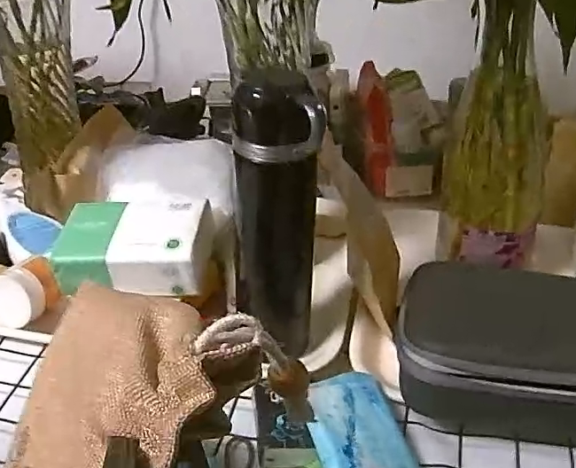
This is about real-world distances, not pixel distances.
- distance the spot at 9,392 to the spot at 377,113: 63.2 centimetres
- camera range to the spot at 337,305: 62.7 centimetres
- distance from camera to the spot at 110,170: 70.8 centimetres
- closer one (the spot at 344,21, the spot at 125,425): the spot at 125,425
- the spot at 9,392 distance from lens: 52.7 centimetres
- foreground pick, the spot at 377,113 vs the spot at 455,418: the spot at 455,418
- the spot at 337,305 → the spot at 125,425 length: 50.6 centimetres
